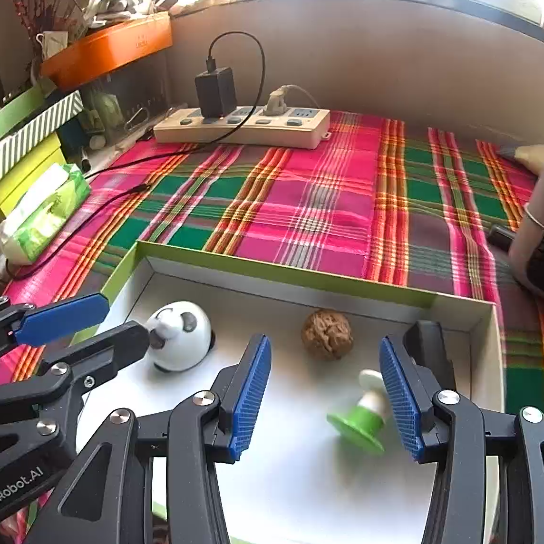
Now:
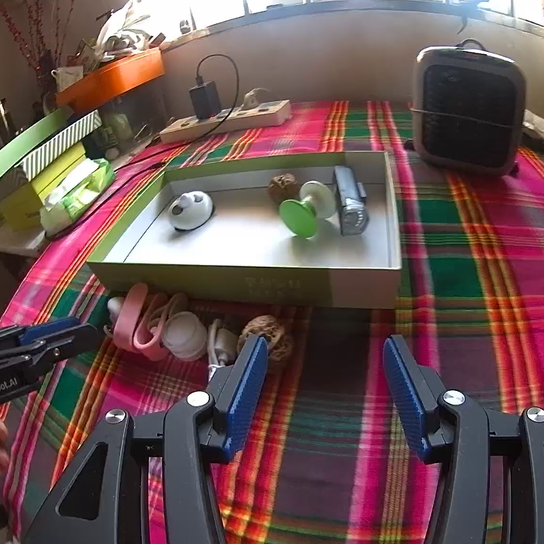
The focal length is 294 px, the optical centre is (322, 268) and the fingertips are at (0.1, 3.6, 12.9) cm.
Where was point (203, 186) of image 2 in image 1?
[198, 279]
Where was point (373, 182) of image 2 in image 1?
[456, 329]
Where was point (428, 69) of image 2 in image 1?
out of view
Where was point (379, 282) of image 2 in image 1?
out of view
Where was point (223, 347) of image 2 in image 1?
out of view
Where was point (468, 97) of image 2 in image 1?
out of view
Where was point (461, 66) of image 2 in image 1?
out of view
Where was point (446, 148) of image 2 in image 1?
out of view
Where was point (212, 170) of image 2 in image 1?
[214, 261]
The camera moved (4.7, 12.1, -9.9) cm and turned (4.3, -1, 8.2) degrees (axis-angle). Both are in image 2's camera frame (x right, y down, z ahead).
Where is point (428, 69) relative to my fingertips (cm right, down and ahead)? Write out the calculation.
Same point in image 1: out of view, so can't triangulate
Depth by eye ≈ 21.9 cm
Right of the camera ≈ 10.1 cm
Down from the camera ≈ -19.0 cm
From the fingertips = (right, down, depth) - fingertips = (10.1, -19.0, 21.9) - (0.1, 3.6, 12.9) = (10.0, -22.6, 9.0) cm
Between the fingers? no
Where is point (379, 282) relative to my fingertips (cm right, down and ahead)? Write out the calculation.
Same point in image 1: out of view, so can't triangulate
Depth by eye ≈ 15.4 cm
Right of the camera = (x - centre x) · depth / focal length = (379 - 322) · 15.4 / 294 = 3.0 cm
Down from the camera = (y - centre y) · depth / focal length = (282 - 268) · 15.4 / 294 = 0.7 cm
From the fingertips = (right, down, depth) - fingertips = (3.0, 0.7, 15.4) - (0.1, 3.6, 12.9) = (2.9, -2.9, 2.5) cm
Between the fingers? no
